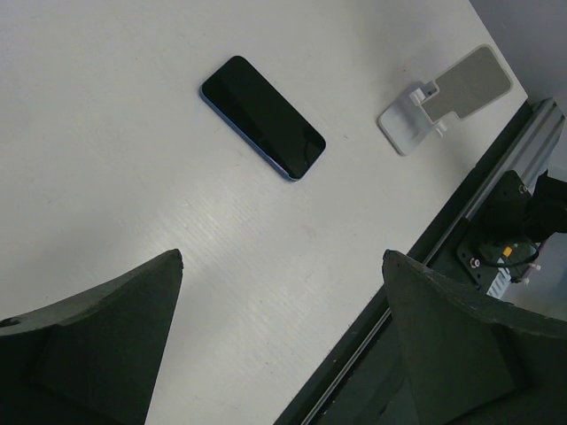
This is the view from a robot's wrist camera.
the phone stand at pixel (477, 80) offset from gripper (L/R): 22.6cm to the right
